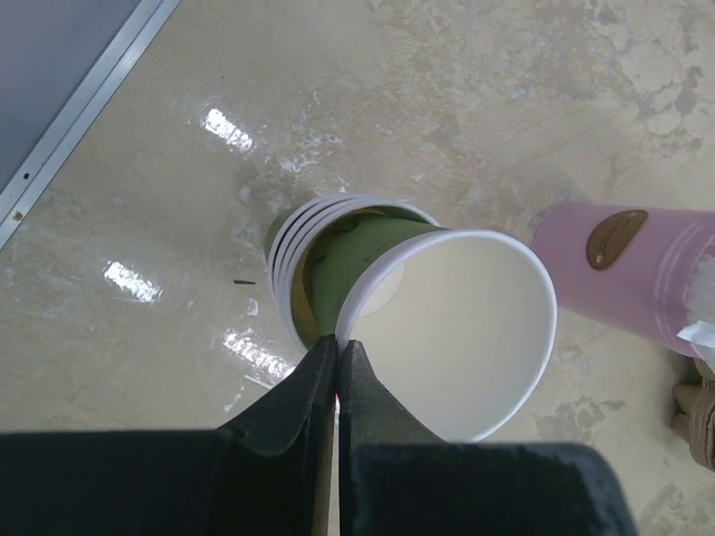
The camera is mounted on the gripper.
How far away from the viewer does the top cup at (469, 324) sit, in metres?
0.193 metres
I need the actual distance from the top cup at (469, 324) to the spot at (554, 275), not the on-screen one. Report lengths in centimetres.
23.1 centimetres
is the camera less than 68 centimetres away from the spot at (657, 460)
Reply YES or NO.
YES
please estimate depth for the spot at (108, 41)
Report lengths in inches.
11.5 inches
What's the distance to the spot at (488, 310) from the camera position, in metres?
0.186 metres
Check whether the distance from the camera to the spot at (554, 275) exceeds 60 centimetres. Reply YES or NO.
NO
